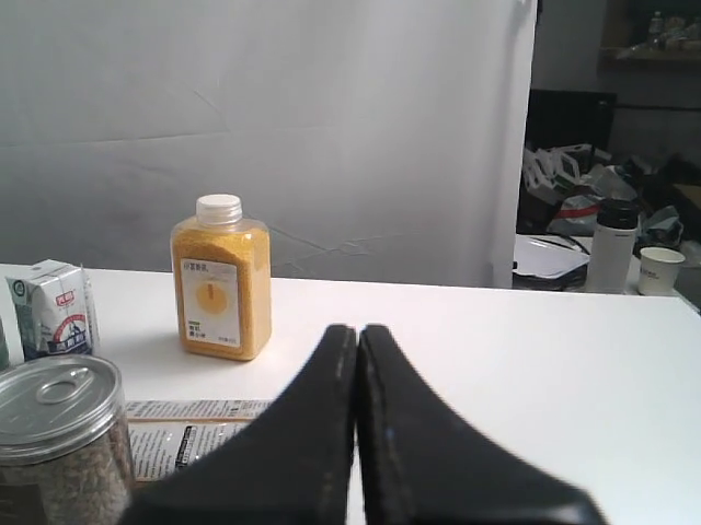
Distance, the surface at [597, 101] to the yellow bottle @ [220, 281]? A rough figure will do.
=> 288 cm
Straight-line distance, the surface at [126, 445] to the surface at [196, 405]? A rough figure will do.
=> 14 cm
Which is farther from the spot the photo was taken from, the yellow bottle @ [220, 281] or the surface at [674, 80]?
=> the surface at [674, 80]
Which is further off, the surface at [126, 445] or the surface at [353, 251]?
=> the surface at [353, 251]
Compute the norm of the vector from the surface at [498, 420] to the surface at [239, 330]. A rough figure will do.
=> 25 cm
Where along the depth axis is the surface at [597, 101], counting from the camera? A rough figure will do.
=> 289 cm
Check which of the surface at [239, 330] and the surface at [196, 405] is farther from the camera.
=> the surface at [239, 330]
